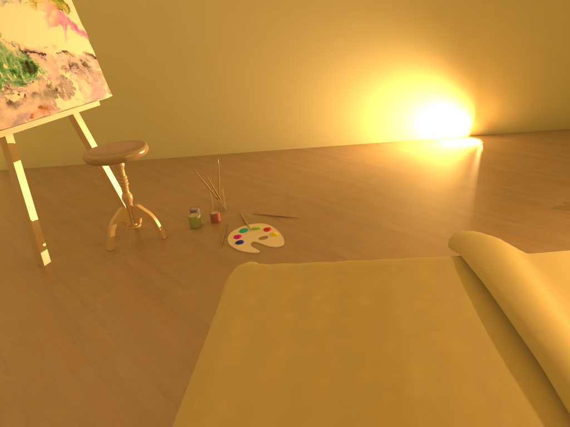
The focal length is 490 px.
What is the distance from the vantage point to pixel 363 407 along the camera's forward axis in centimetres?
100

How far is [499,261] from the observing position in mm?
1335

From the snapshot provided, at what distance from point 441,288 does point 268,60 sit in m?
3.12

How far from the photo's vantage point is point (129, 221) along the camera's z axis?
2.84m

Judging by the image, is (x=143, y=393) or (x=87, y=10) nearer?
(x=143, y=393)

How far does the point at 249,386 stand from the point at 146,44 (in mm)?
3657

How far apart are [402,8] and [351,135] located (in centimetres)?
106

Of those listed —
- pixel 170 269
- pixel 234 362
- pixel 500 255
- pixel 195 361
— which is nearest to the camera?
pixel 234 362

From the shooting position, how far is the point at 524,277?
1263 mm

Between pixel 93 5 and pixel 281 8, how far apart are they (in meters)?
1.53

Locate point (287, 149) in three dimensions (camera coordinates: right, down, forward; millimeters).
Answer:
(22, -566, 4346)

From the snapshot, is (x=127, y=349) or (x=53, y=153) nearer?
(x=127, y=349)

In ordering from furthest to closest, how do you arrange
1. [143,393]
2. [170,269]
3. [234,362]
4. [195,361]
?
1. [170,269]
2. [195,361]
3. [143,393]
4. [234,362]

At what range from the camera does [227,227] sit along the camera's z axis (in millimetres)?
2926

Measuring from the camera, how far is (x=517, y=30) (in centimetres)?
380

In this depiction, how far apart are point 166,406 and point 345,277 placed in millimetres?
751

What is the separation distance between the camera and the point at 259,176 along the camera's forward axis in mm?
3738

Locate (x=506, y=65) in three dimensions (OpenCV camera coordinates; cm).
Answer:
(176, -117, 391)

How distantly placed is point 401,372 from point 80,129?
2634 millimetres

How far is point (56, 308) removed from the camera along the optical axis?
2278 millimetres

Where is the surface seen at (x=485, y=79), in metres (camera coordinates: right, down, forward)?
(1.61, -1.08, 3.97)

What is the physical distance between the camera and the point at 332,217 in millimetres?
2906

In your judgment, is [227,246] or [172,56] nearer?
[227,246]
